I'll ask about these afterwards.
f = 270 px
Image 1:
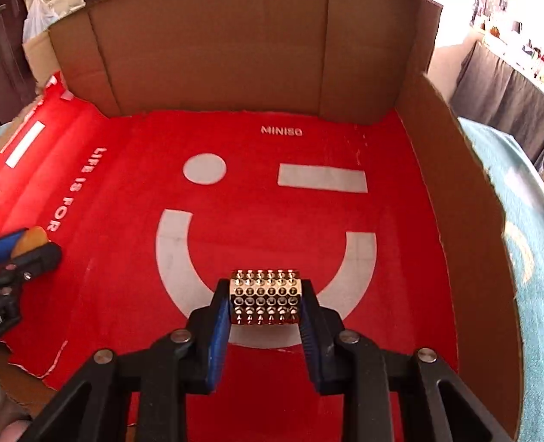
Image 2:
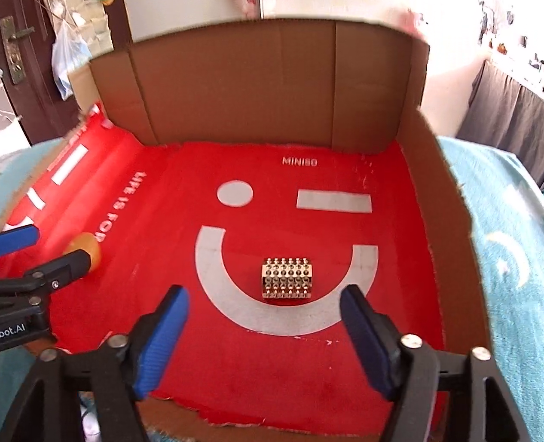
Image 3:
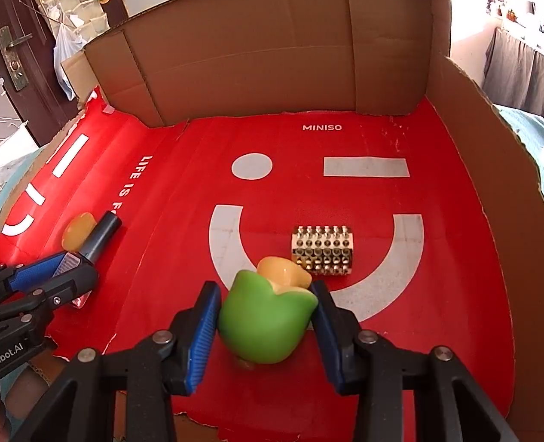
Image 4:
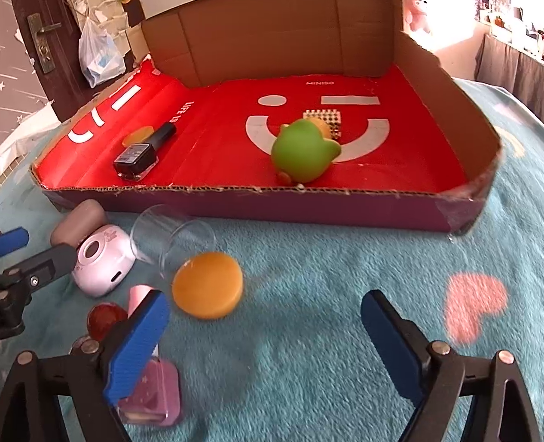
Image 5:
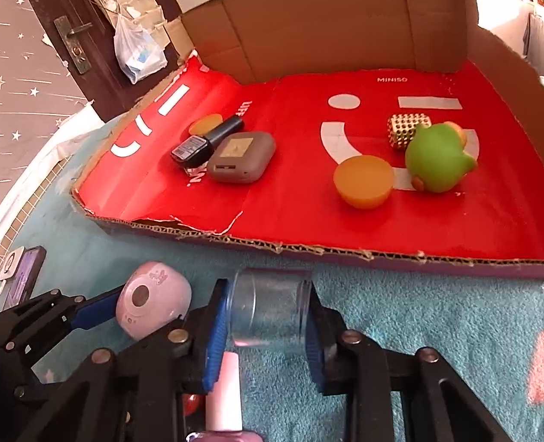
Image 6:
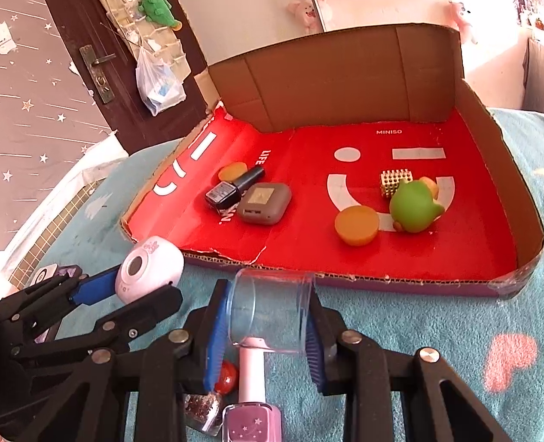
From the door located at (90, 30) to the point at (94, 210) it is 78.9 cm.
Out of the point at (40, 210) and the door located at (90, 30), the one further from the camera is the door located at (90, 30).
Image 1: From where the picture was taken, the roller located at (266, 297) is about 10.5 cm away.
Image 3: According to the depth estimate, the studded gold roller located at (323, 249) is 12.5 cm from the camera.
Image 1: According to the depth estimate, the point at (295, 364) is 11.7 cm from the camera.
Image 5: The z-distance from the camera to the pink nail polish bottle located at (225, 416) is 9.5 cm.
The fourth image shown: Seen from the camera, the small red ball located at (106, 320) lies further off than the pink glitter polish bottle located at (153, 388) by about 2.3 cm.
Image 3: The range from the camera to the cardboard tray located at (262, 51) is 19.4 cm.
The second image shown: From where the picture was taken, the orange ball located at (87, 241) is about 18.2 cm away.
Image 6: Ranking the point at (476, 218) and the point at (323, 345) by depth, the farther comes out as the point at (476, 218).
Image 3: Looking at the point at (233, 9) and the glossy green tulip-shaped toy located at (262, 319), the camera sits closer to the glossy green tulip-shaped toy located at (262, 319).
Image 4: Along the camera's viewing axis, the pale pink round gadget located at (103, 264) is 13.7 cm out.
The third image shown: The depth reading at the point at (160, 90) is 24.0 cm.
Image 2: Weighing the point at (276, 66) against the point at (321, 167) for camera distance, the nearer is the point at (276, 66).
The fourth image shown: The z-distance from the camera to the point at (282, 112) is 25.8 cm.
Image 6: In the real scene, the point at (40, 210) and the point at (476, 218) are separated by 90.2 cm, point to point.
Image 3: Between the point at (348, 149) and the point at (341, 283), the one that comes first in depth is the point at (341, 283).
